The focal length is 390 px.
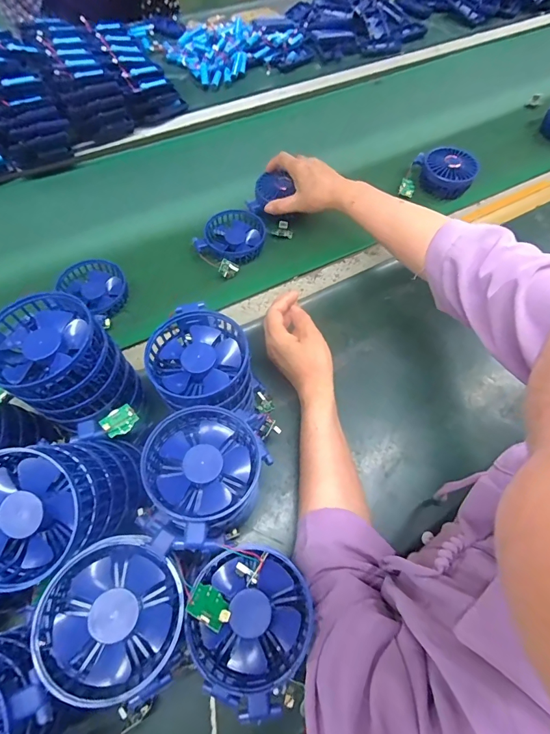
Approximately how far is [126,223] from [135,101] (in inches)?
8.09

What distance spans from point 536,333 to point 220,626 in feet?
1.161

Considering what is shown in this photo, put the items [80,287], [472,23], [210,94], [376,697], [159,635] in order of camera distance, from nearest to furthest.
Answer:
[376,697]
[159,635]
[80,287]
[210,94]
[472,23]

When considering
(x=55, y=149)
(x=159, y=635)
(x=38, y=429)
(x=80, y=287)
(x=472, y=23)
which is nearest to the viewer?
(x=159, y=635)

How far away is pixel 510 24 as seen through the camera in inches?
36.03

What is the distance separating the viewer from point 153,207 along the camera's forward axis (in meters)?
0.735

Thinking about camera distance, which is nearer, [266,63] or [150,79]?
[150,79]

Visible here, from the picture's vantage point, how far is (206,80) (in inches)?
30.32

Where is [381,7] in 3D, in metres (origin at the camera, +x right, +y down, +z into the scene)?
(0.242, -0.814, 0.880)

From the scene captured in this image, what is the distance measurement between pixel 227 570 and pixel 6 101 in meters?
0.767

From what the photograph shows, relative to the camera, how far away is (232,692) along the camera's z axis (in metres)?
0.265

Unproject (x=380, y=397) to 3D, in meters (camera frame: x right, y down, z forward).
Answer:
(0.137, 0.040, 0.504)

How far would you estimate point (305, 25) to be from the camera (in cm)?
86.3

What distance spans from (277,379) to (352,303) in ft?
0.521

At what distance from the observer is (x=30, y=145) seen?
63.5 cm

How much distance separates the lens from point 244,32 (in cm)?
80.6

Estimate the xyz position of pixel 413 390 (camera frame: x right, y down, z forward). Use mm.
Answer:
(184, 31, 518)

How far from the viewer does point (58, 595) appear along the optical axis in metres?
0.264

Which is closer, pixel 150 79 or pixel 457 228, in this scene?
pixel 457 228

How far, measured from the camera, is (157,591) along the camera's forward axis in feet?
0.933

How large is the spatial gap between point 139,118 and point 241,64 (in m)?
0.265

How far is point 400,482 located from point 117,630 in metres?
0.328

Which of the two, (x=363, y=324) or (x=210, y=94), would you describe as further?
(x=210, y=94)
